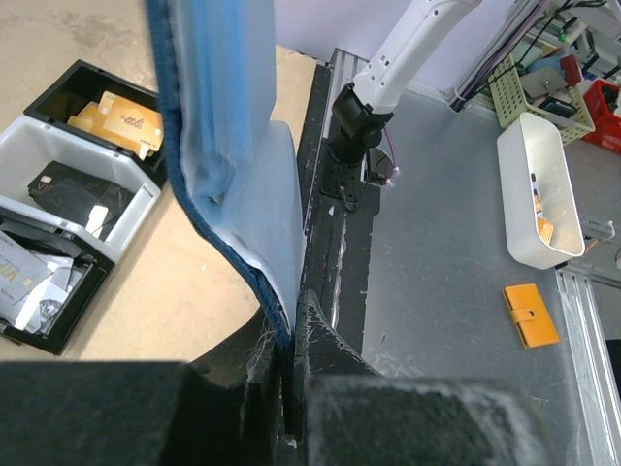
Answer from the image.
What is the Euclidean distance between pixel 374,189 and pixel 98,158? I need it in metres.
0.439

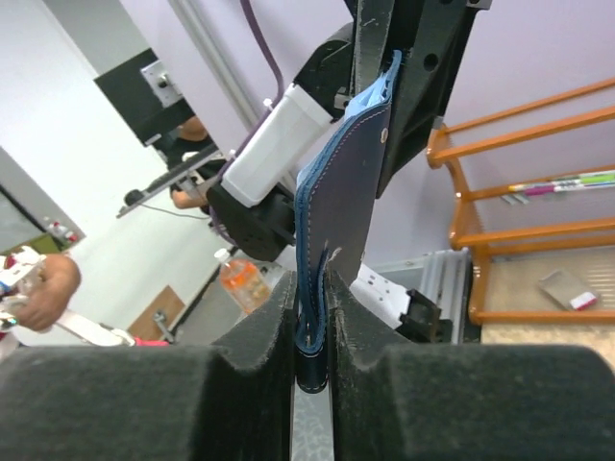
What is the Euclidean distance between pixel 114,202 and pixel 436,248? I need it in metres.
2.526

